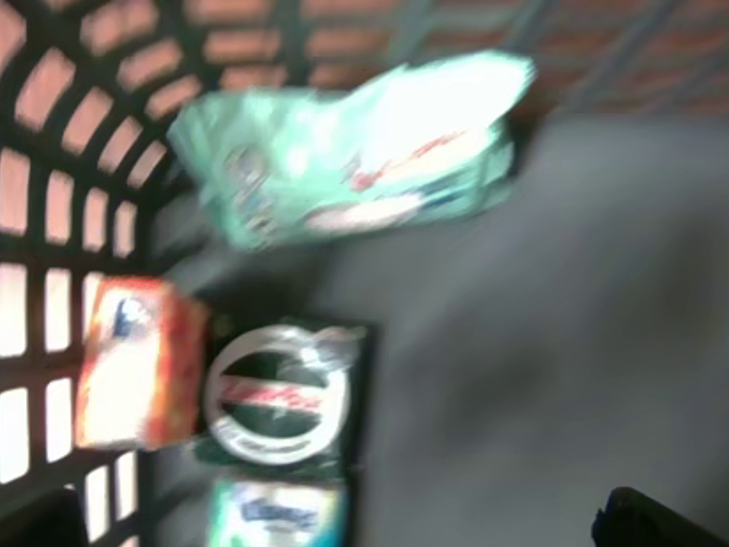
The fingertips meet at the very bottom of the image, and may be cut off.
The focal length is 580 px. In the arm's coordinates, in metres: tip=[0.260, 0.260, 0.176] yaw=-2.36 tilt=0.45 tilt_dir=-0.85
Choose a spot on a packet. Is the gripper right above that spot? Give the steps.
Packet: pixel (142, 372)
Spot straight below the gripper: (325, 404)
Error right in the picture ≈ -0.057 m
Error up in the picture ≈ 0.016 m
Picture right, in the arm's axes = (cos(yaw), sin(yaw)) = (cos(-2.36), sin(-2.36)) = (-0.710, -0.704)
Picture up, in the arm's axes = (-sin(yaw), cos(yaw)) = (0.704, -0.710)
Move = error right · picture right + error up · picture up = -0.057 · (-0.710, -0.704) + 0.016 · (0.704, -0.710) = (0.052, 0.029) m
Goal = tip + move = (0.260, 0.260) + (0.052, 0.029) = (0.312, 0.289) m
Length of the move = √(0.052² + 0.029²) = 0.060 m
Lined up (within 0.02 m)? 0.060 ≥ 0.02, so no
